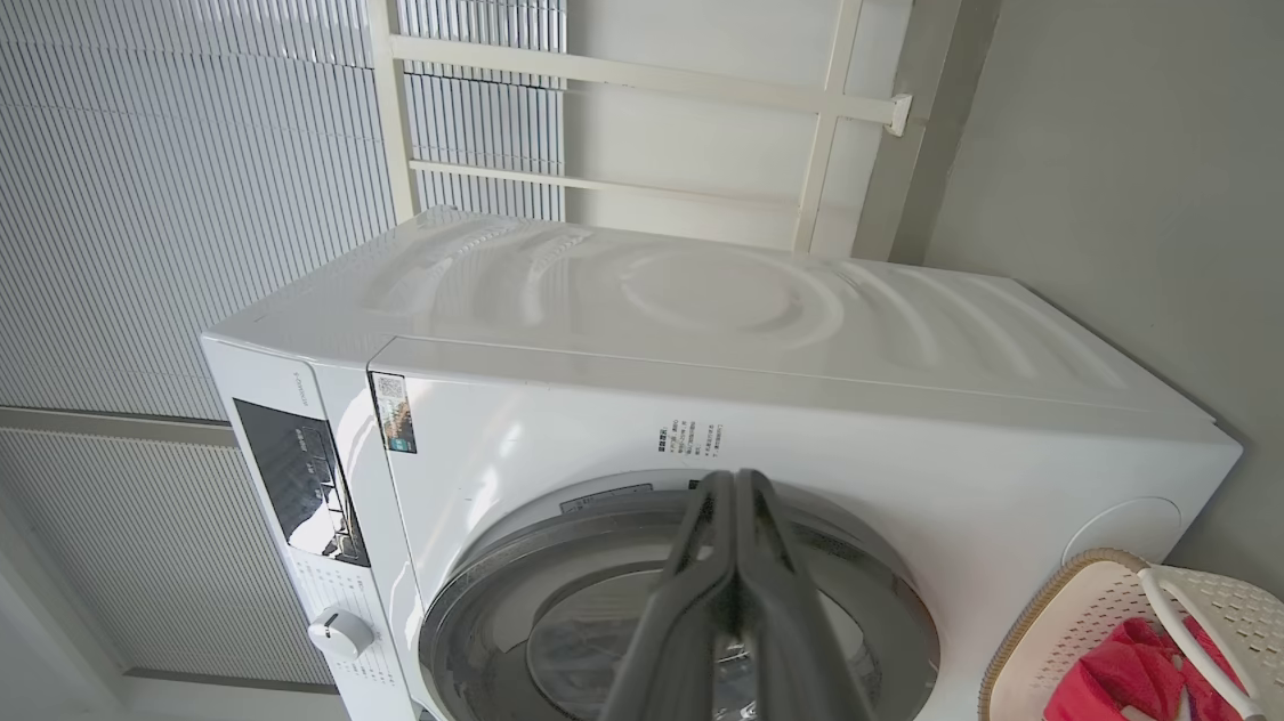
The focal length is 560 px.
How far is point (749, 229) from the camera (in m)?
1.249
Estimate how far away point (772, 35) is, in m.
1.078
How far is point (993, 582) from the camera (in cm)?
50.8
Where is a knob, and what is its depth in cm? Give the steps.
Pixel: (340, 632)
Edge pixels: (321, 613), (360, 653)
Apparent size = √((360 − 321)² + (653 − 613)²) = 56 px
Real size ≈ 5.5 cm
Depth = focal length × real size / apparent size = 560 × 5.5 / 56 = 55.0 cm
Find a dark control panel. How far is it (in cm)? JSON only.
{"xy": [303, 477], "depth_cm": 45.7}
